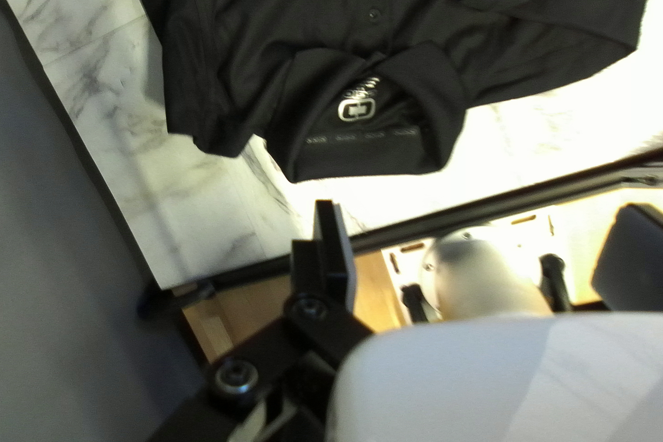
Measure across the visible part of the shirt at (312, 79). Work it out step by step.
Physical size: about 39.2 cm
Edges: (164, 79), (579, 79)
Size in the image = 579 - 164 = 415 px
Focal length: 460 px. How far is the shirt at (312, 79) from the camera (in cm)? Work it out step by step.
Depth = focal length * physical size / size in the image = 460 * 39.2 / 415 = 43.5 cm
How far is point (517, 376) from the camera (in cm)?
6.8
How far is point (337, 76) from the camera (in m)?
0.451
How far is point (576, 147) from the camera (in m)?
0.457
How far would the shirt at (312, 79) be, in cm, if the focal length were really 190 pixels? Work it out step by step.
Depth = focal length * physical size / size in the image = 190 * 39.2 / 415 = 17.9 cm
